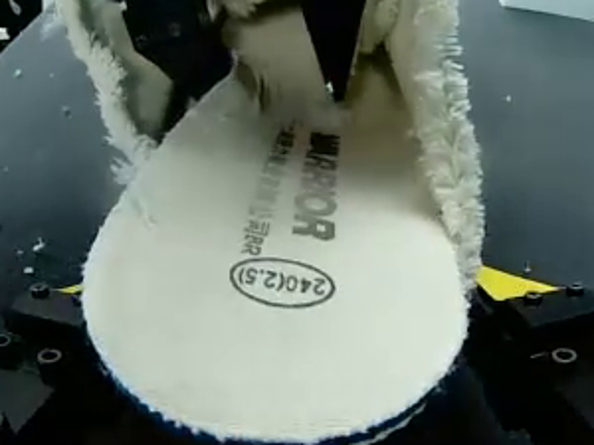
Query: In this picture, how far from the camera is the fleece @ (436, 107)?
Result: about 0.087 metres
Query: In this picture, how far from the camera is the surface at (76, 212)?
Result: about 0.143 metres
Query: In this picture, how far from the camera is the surface at (208, 188)?
Result: about 0.093 metres
Query: In this picture, how far from the camera is the surface at (373, 184)?
Result: about 0.099 metres
Query: In this picture, how far from the camera is the surface at (145, 82)?
Result: about 0.109 metres
Query: In this picture, how far from the camera is the surface at (460, 157)?
Result: about 0.087 metres
